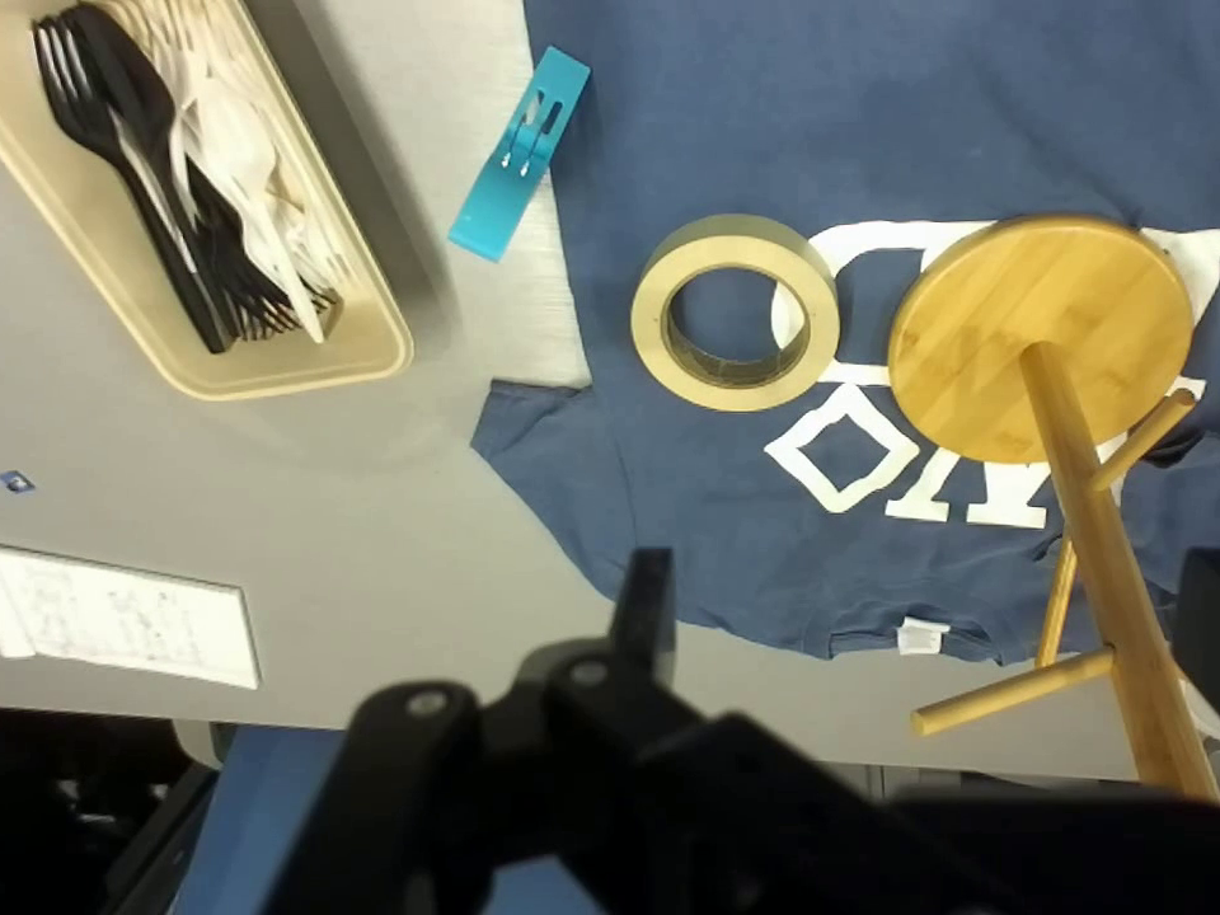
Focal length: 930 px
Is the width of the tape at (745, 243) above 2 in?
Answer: yep
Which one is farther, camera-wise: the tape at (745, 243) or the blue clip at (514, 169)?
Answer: tape
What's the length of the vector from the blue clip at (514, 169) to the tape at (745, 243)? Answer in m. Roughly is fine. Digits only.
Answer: 0.13
